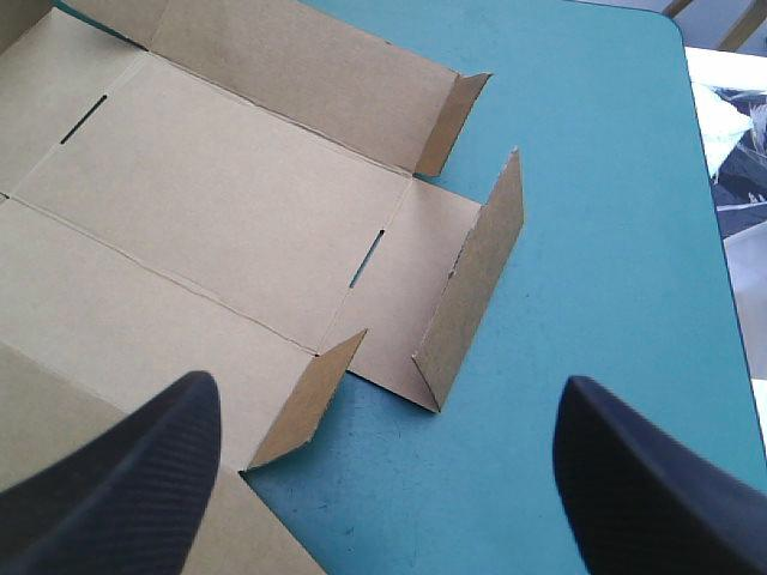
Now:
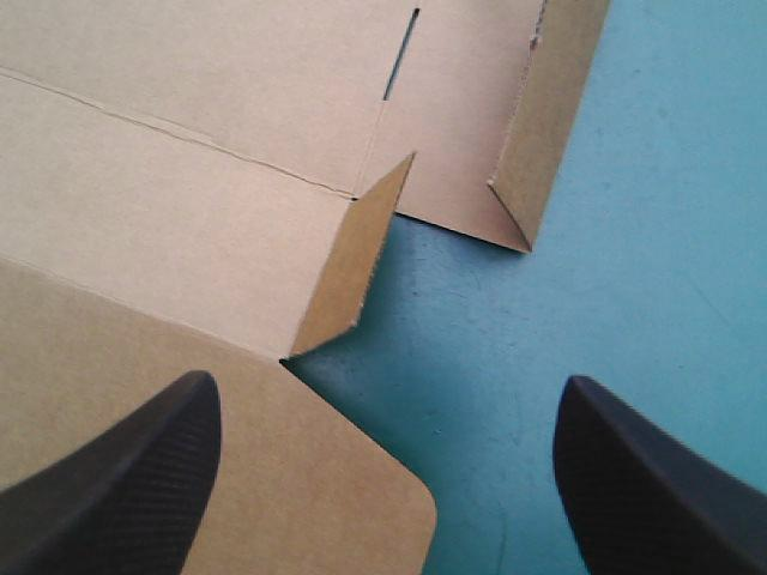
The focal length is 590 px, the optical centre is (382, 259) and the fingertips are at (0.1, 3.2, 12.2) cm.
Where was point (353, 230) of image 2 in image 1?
[314, 377]
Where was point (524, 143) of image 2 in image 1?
[438, 333]
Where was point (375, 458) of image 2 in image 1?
[300, 559]
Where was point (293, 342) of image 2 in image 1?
[252, 457]
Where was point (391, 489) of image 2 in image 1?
out of view
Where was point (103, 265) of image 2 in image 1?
[115, 379]
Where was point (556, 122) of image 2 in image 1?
[465, 323]
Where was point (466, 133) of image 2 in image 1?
[404, 320]
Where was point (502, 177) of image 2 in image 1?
[422, 354]
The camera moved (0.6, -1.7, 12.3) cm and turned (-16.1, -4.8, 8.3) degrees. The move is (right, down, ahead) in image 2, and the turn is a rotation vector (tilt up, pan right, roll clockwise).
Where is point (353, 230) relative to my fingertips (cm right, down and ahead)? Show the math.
Match in image 1: (314, 377)
Lens distortion: small
Without the rotation = (314, 377) rotated by (16.1, 4.8, -8.3) degrees = (370, 215)
Parallax in x = 370 - 353 = 17 px
Pixels from centre = 370 - 382 = -12 px
Depth = (focal length × move right - pixels from centre × move ahead) / parallax = (590 × 0.6 - (-12) × 12.3) / 17 = (354 - (-147.6)) / 17 = 501.6 / 17 = 29.5 cm
Right of the camera = (x - centre x) × depth / focal length = (353 - 382) × 29.5 / 590 = -1.4 cm
Down from the camera = (y - centre y) × depth / focal length = (230 - 259) × 29.5 / 590 = -1.4 cm
Offset = (right, down, depth) - fingertips = (-1.4, -1.4, 29.5) - (0.1, 3.2, 12.2) = (-1.5, -4.6, 17.3) cm
Would the fingertips close on that exact spot? no
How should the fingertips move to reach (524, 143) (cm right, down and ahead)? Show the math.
Match in image 1: (438, 333)
Lens distortion: small
Without the rotation = (438, 333) rotated by (16.1, 4.8, -8.3) degrees = (487, 154)
Parallax in x = 487 - 524 = -37 px
Pixels from centre = 487 - 382 = 105 px
Depth = (focal length × move right - pixels from centre × move ahead) / parallax = (590 × 0.6 - 105 × 12.3) / (-37) = (354 - 1291.5) / (-37) = -937.5 / (-37) = 25.3 cm
Right of the camera = (x - centre x) × depth / focal length = (524 - 382) × 25.3 / 590 = 6.1 cm
Down from the camera = (y - centre y) × depth / focal length = (143 - 259) × 25.3 / 590 = -5.0 cm
Offset = (right, down, depth) - fingertips = (6.1, -5.0, 25.3) - (0.1, 3.2, 12.2) = (6.0, -8.2, 13.1) cm
Would the fingertips close on that exact spot? no
